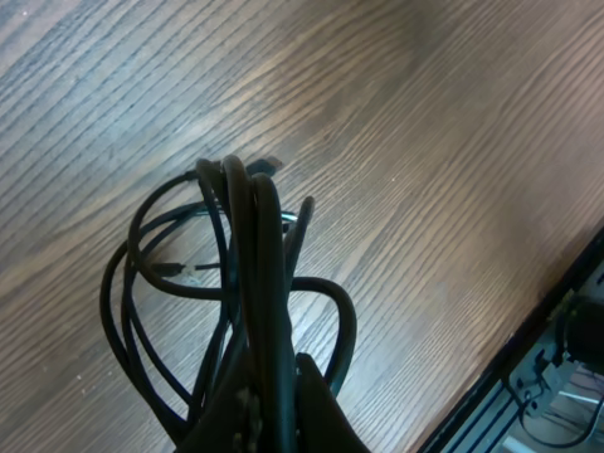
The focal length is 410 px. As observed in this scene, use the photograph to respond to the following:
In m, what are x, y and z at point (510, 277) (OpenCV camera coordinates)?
(0.215, 0.053, 0.432)

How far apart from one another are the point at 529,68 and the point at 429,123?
136 millimetres

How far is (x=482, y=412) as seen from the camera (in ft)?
1.342

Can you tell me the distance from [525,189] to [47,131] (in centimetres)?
42.9

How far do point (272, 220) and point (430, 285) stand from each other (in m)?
0.334

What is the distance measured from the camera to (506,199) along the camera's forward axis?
1.372 feet

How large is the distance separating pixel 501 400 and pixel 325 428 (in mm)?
435

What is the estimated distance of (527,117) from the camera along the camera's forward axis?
1.373 feet

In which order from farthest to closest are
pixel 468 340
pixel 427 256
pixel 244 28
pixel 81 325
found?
pixel 468 340, pixel 427 256, pixel 244 28, pixel 81 325

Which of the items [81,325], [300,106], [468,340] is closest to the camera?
[81,325]

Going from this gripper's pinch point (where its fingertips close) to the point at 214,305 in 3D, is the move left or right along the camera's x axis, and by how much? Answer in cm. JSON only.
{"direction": "left", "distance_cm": 6.1}

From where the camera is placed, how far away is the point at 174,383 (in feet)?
0.978

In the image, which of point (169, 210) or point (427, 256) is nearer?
point (169, 210)

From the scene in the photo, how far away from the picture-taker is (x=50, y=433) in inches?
10.57

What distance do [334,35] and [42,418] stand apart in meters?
0.350

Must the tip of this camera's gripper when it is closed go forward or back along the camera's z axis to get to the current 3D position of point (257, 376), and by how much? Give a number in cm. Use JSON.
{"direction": "back", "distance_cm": 1.9}

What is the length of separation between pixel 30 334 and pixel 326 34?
0.994 feet

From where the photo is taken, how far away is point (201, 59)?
285 mm

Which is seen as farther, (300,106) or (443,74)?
(443,74)

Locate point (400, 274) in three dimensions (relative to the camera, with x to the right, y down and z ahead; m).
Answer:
(0.089, 0.044, 0.374)

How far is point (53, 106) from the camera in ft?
0.822

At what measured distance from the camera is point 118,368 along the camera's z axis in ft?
0.926

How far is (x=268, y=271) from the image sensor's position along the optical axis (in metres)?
0.082

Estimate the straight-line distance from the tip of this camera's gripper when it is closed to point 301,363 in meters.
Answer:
0.010

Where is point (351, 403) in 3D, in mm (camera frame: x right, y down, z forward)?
(44, 158, 367)

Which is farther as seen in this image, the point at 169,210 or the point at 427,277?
the point at 427,277

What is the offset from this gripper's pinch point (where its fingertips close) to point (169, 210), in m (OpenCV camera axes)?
(-0.089, -0.045, 0.191)
